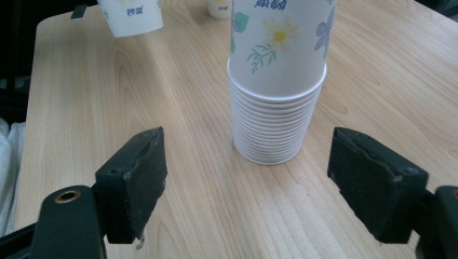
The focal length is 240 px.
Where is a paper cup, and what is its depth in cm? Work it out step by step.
Pixel: (132, 15)
Edges: (106, 18), (161, 18)
Apparent span = 161 - 106 = 55 px
True span ≈ 5.2 cm
Distance = focal length * true span / apparent span = 240 * 5.2 / 55 = 22.7 cm
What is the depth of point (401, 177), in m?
0.063
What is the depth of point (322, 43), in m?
0.135
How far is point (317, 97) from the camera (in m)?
0.176
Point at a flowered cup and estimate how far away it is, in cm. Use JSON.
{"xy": [280, 36], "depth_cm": 12.4}
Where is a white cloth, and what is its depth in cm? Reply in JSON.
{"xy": [12, 135], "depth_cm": 28.8}
